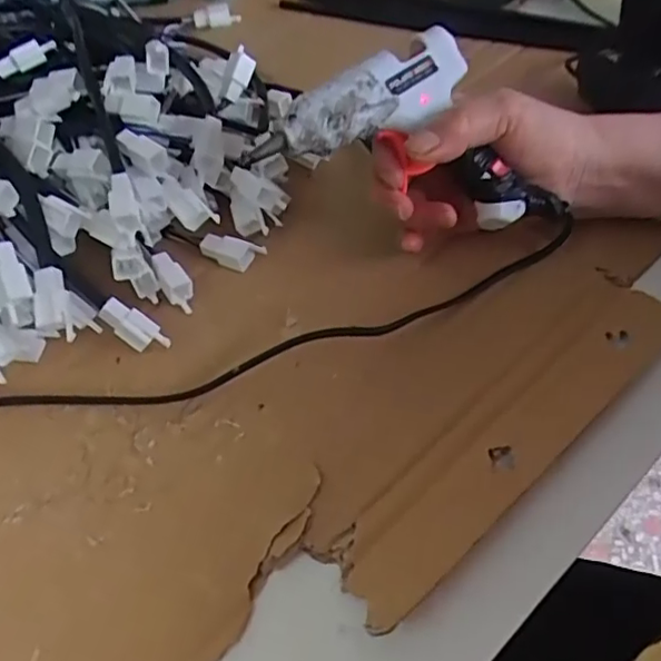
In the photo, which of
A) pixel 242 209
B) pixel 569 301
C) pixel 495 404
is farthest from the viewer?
pixel 242 209

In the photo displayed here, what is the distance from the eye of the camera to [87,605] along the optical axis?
270 mm

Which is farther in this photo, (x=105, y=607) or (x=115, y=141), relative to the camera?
(x=115, y=141)

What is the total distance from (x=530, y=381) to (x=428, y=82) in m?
0.160

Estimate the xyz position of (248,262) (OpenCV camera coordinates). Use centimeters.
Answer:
(-4.9, -4.1, 38.1)

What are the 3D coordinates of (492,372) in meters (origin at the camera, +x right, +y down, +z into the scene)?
(0.081, 0.021, 0.321)

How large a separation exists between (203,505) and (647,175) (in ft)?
0.940

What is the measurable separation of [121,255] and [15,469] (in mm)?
123

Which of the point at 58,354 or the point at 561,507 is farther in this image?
the point at 58,354

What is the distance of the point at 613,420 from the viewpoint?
30.0 centimetres

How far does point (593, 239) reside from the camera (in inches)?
14.27

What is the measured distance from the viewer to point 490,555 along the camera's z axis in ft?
0.880

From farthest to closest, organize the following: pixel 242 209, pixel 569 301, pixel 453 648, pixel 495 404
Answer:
pixel 242 209 > pixel 569 301 > pixel 495 404 > pixel 453 648

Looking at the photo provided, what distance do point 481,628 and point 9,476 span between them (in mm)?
229

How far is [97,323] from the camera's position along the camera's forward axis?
1.147 ft

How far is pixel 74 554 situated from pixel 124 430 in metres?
0.063

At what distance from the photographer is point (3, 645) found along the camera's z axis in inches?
10.49

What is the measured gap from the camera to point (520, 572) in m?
0.270

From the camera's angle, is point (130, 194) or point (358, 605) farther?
point (130, 194)

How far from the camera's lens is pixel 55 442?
32.1 centimetres

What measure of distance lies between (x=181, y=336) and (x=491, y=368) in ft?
0.552

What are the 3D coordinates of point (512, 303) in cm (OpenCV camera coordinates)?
(9.7, -1.4, 34.0)

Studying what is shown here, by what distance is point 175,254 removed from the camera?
15.01 inches
